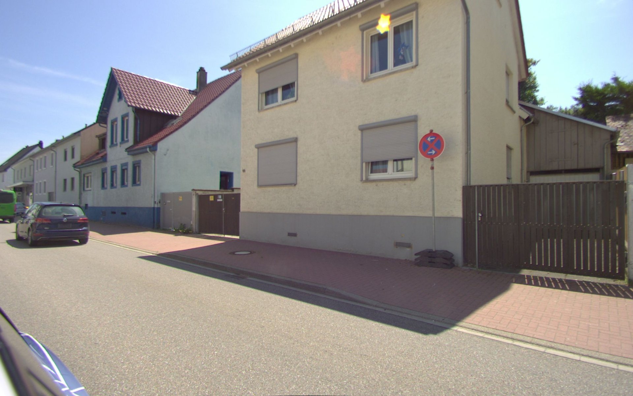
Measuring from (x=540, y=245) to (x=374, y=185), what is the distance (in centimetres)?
386

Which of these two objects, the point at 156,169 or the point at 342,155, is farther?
the point at 156,169

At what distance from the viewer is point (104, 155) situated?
77.6 ft

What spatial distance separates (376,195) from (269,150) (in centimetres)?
459

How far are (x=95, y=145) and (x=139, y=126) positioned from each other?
1141 cm

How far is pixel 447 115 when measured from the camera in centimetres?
752

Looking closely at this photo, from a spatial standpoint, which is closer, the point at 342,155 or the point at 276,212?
the point at 342,155

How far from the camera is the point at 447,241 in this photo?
7457 millimetres

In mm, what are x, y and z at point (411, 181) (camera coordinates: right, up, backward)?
(2468, 363, -8108)

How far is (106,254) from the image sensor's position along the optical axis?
1020 cm

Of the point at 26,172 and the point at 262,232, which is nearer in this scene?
the point at 262,232

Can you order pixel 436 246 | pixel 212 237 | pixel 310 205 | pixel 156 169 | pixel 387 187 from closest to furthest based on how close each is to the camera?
1. pixel 436 246
2. pixel 387 187
3. pixel 310 205
4. pixel 212 237
5. pixel 156 169

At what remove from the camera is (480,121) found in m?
8.54

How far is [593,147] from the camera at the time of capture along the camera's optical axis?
40.4 feet

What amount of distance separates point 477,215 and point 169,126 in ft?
62.0

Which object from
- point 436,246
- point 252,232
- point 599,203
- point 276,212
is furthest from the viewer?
point 252,232

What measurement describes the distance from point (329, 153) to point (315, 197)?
1.41 meters

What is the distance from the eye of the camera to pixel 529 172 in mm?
13786

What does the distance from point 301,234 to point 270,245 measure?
56.8 inches

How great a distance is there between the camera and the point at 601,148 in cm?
1216

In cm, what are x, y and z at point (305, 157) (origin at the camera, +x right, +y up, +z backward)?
(-20, 123, -1051)

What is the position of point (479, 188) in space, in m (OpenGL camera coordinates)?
(3.62, 0.17, -7.10)

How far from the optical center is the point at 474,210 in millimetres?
7173
